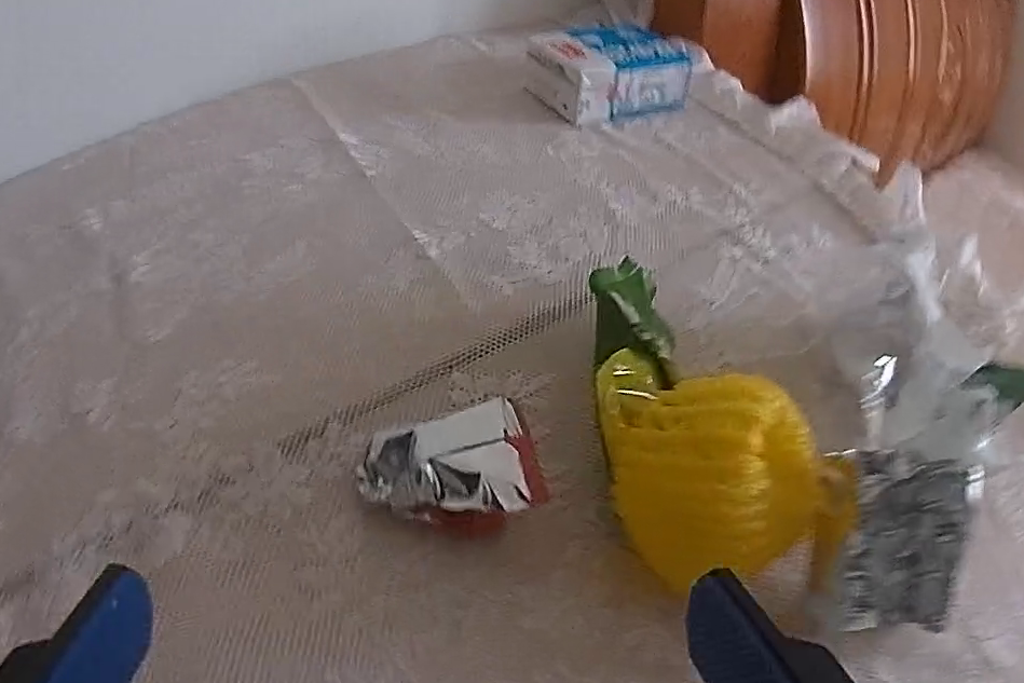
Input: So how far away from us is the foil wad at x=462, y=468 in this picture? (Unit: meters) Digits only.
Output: 0.216
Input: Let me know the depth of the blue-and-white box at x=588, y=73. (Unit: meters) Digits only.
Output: 0.371
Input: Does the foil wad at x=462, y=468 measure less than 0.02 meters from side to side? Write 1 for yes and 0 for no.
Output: 0
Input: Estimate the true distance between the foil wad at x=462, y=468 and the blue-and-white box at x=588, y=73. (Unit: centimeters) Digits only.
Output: 28.9
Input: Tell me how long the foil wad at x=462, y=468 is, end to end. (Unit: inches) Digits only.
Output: 2.4
